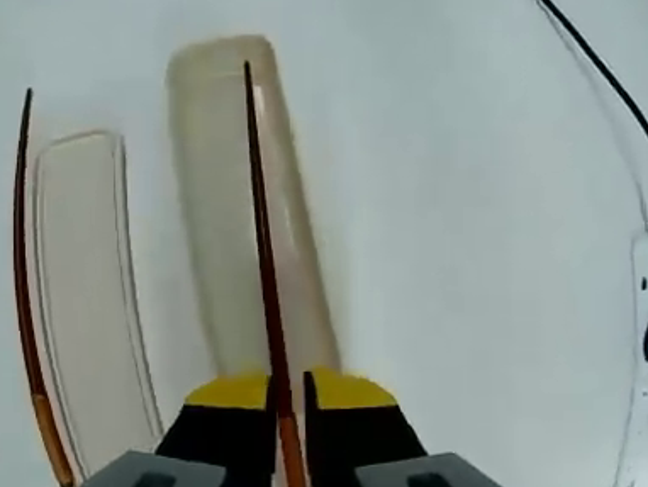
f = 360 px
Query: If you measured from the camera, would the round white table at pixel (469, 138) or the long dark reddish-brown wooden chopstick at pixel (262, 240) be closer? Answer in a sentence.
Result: Looking at the round white table at pixel (469, 138) and the long dark reddish-brown wooden chopstick at pixel (262, 240), what sits nearer the lens is the long dark reddish-brown wooden chopstick.
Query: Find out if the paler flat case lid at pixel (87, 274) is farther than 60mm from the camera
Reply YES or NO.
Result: YES
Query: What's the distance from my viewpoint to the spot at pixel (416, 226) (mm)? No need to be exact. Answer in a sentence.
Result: The distance from the camera to the spot at pixel (416, 226) comes out to 172mm.
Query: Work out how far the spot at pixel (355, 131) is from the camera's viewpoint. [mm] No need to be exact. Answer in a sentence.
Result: The spot at pixel (355, 131) lies at roughly 172mm from the camera.
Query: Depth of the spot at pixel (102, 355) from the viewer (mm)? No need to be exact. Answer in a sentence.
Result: In this image, the depth of the spot at pixel (102, 355) is roughly 141mm.
